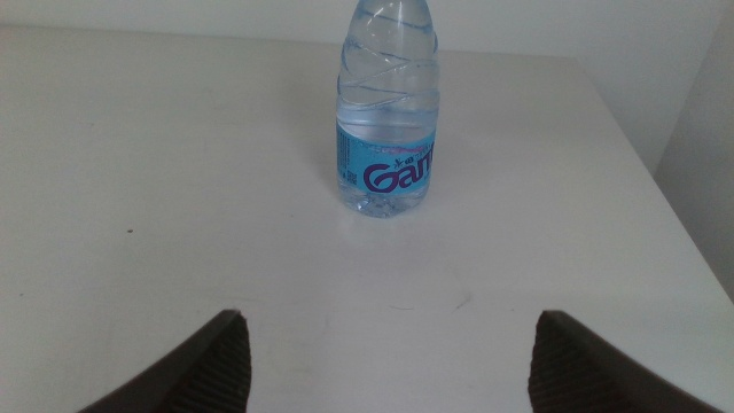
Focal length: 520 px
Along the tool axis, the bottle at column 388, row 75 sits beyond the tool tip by 8.0 in.
